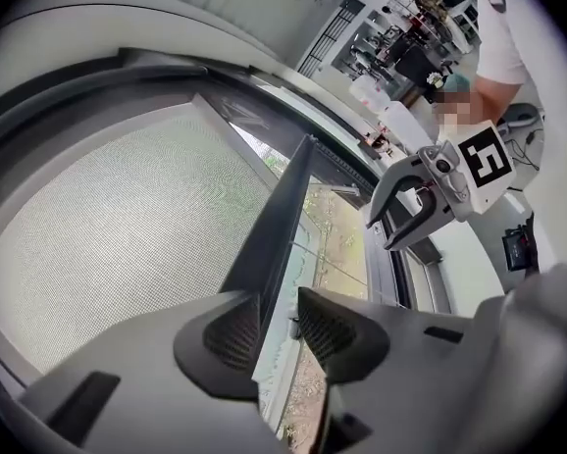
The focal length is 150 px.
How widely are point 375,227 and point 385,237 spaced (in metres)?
0.077

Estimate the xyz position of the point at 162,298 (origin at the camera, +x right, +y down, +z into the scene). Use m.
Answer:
(-0.228, 0.140, 0.218)

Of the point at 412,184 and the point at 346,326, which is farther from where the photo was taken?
the point at 412,184

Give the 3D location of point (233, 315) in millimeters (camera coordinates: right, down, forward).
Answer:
(-30, 54, 81)

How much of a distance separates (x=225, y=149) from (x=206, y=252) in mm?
358

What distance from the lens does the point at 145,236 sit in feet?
0.740

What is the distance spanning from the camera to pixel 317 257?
0.587m

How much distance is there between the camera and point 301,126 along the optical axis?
1.352 ft

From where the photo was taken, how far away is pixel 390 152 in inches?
61.99

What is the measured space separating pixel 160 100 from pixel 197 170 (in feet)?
0.808

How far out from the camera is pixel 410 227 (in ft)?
0.513

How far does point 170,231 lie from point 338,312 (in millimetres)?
335

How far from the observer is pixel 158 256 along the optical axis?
236 millimetres

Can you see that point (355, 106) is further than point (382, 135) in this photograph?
Yes

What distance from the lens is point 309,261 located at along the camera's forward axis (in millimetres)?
586

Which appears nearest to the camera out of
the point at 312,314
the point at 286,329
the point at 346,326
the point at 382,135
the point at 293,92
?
the point at 346,326

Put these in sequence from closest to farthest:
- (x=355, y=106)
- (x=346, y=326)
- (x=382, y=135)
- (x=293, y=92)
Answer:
(x=346, y=326) → (x=293, y=92) → (x=382, y=135) → (x=355, y=106)

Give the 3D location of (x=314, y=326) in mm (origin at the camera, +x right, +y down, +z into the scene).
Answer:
(22, 70, 93)

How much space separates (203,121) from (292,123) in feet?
1.030

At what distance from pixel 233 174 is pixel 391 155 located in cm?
206.6

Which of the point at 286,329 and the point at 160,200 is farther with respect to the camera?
the point at 286,329

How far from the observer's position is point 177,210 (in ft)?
0.950

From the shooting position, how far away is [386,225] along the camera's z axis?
15.21 inches
